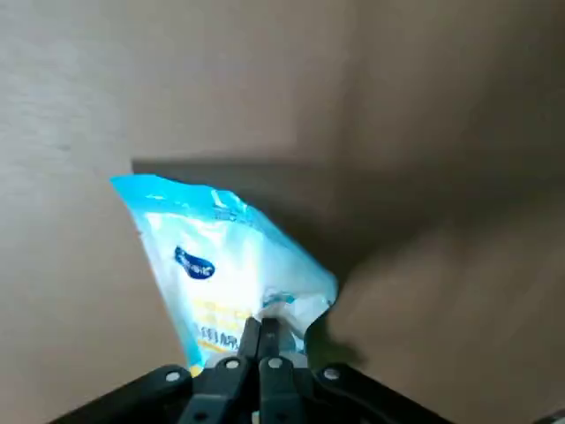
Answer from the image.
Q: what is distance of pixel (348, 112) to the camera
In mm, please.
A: 119 mm
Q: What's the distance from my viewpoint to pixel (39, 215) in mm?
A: 152 mm
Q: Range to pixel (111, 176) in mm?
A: 138 mm
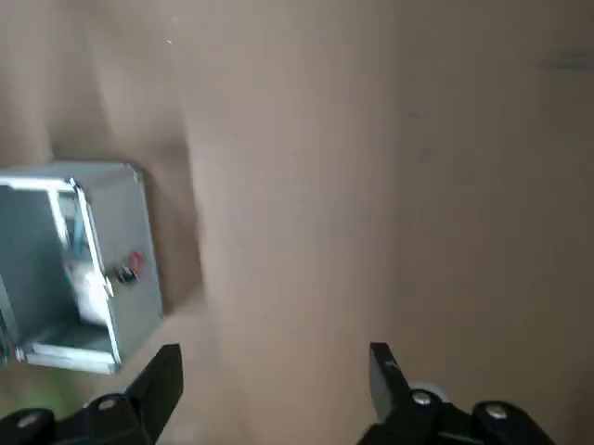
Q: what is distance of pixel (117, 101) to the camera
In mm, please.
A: 464 mm
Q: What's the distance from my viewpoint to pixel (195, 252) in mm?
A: 518 mm
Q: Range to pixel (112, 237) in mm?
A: 431 mm
